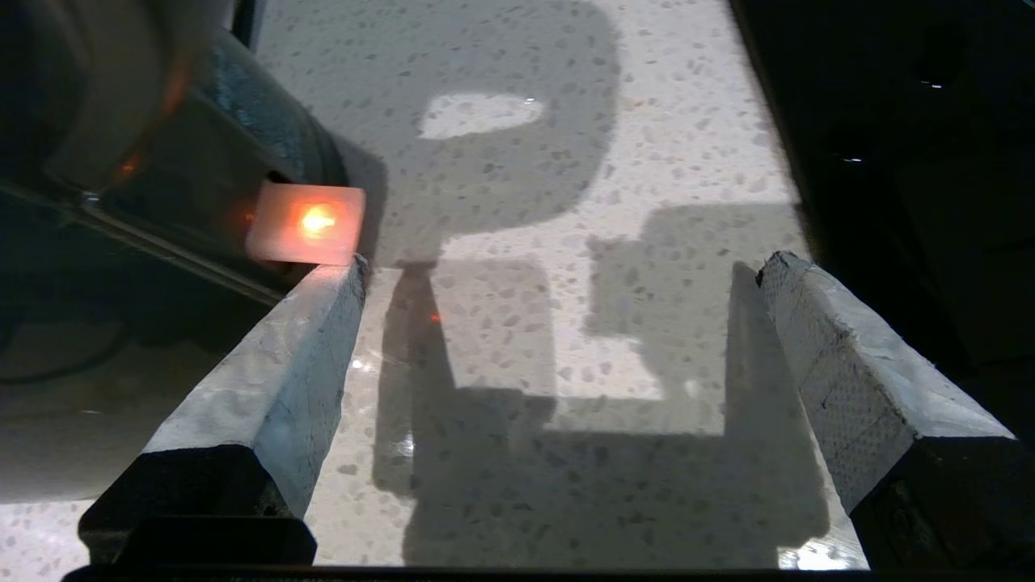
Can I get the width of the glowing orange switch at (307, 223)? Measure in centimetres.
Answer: 2.2 centimetres.
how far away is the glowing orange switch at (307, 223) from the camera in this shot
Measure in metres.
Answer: 0.111 metres.
